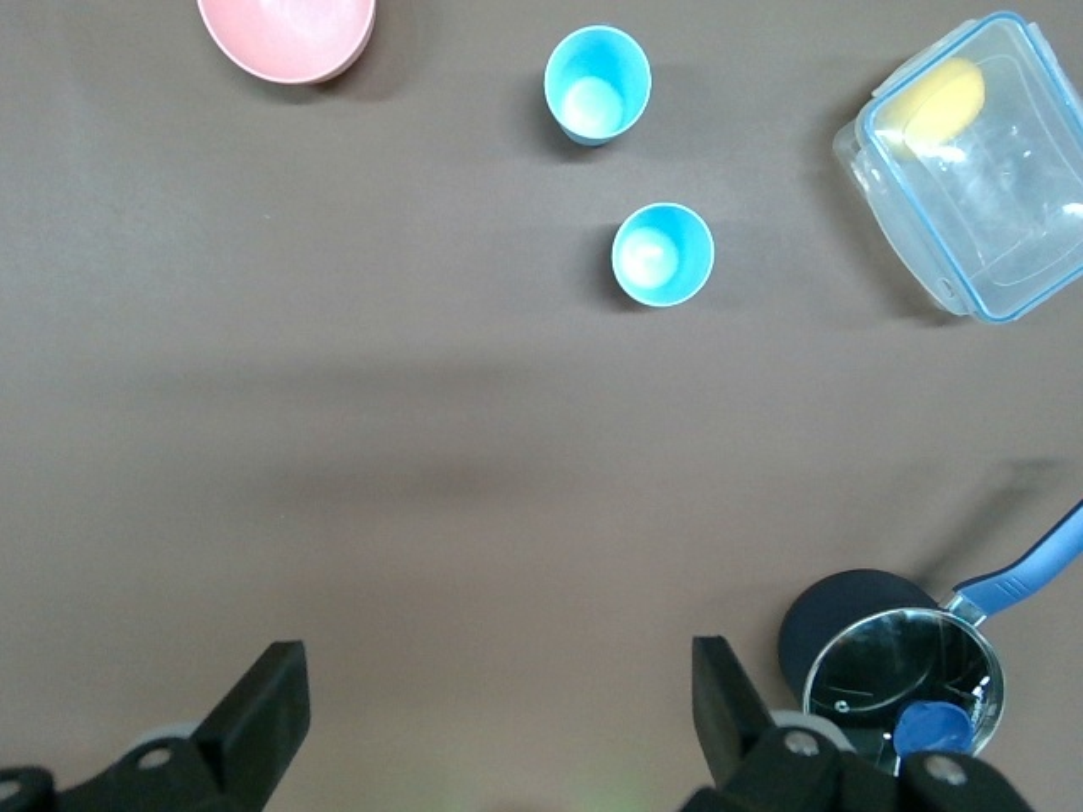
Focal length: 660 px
How wide do my fingers need to spread to hold the paler greyish blue cup at (599,68) (millimetres)?
84 millimeters.
